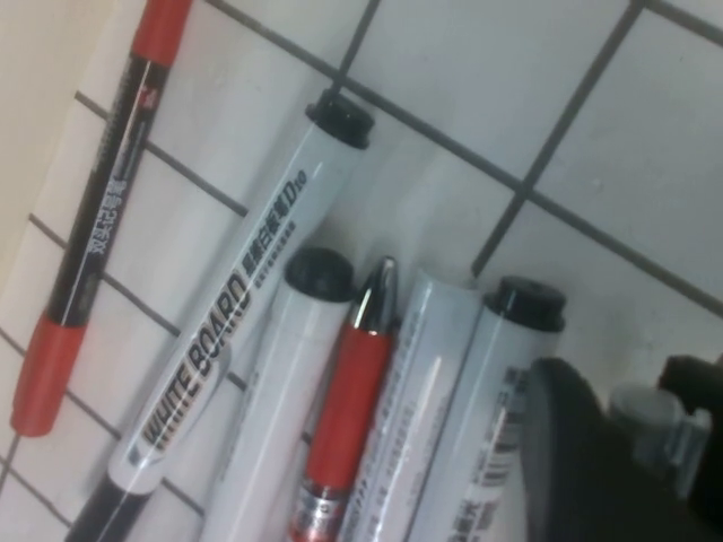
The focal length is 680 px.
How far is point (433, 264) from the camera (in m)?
0.15
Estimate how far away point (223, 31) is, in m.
0.16
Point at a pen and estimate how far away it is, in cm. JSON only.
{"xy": [59, 332], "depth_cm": 18.9}
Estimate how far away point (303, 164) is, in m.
0.14
